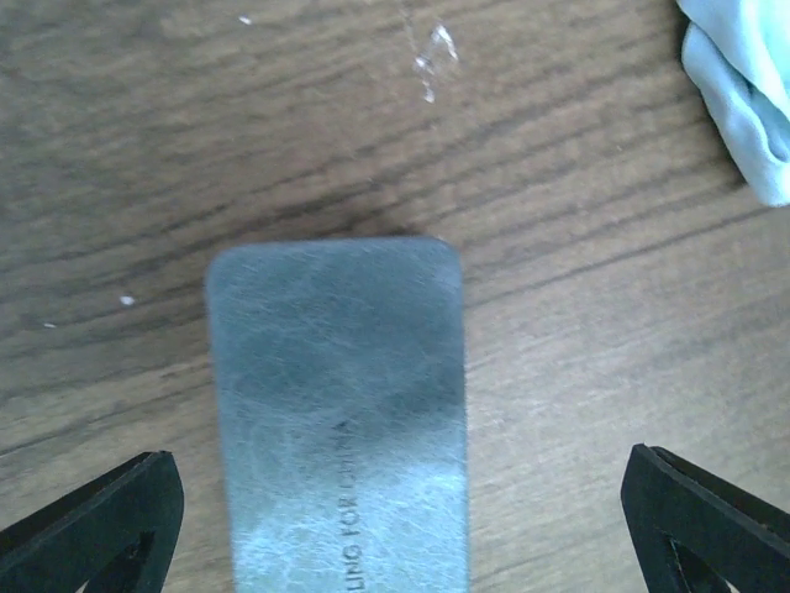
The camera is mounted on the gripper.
To point the jaws dead-on at the small light-blue cloth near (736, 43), how much should they move horizontally and vertically in the gripper's frame?

3.9 inches right and 3.2 inches up in the tool frame.

Is the grey-blue case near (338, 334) within 0.4 inches of the gripper's line of approach? (yes/no)

no

How much further along its pointing direction must the tool tip go to reach the level of the grey-blue case?

1.3 inches forward.

depth from camera for the small light-blue cloth

5.6 inches, roughly.

